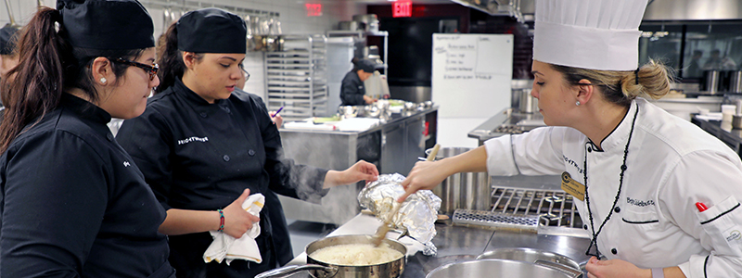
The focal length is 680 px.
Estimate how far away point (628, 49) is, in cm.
169.3
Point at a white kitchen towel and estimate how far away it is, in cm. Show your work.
Location: (237, 244)
Edges: (220, 262), (264, 196)
Size in pixels = sqrt((264 - 220)^2 + (262 - 196)^2) = 79 px
True size: about 23.7 cm
Depth = focal length * true size / size in pixels = 680 * 23.7 / 79 = 204.0 cm
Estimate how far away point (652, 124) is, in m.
1.657
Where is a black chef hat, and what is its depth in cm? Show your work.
Location: (211, 31)
Edges: (177, 29), (247, 33)
Size in pixels = sqrt((247 - 177)^2 + (33 - 29)^2) = 70 px
True size: about 21.5 cm
Depth = focal length * true size / size in pixels = 680 * 21.5 / 70 = 208.9 cm
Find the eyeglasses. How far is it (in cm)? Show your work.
Location: (139, 65)
Edges: (108, 58), (156, 71)
Size in pixels = sqrt((156 - 108)^2 + (71 - 58)^2) = 50 px
True size: about 11.8 cm
Depth = focal length * true size / size in pixels = 680 * 11.8 / 50 = 160.5 cm
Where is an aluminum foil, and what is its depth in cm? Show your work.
Location: (410, 208)
Edges: (365, 185), (434, 226)
Size in pixels = sqrt((434 - 365)^2 + (226 - 185)^2) = 80 px
True size: about 24.1 cm
Depth = focal length * true size / size in pixels = 680 * 24.1 / 80 = 204.8 cm
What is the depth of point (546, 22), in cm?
179.6
